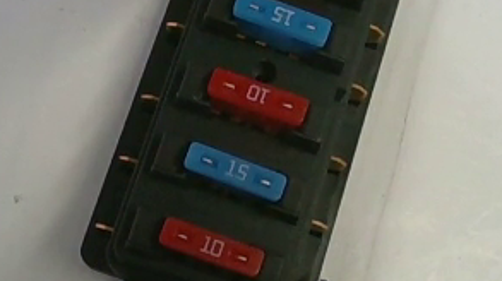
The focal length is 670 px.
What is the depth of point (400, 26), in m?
0.169
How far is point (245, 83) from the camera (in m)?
0.131
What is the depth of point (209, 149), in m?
0.130
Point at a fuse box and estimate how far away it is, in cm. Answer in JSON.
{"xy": [230, 163], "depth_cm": 13.0}
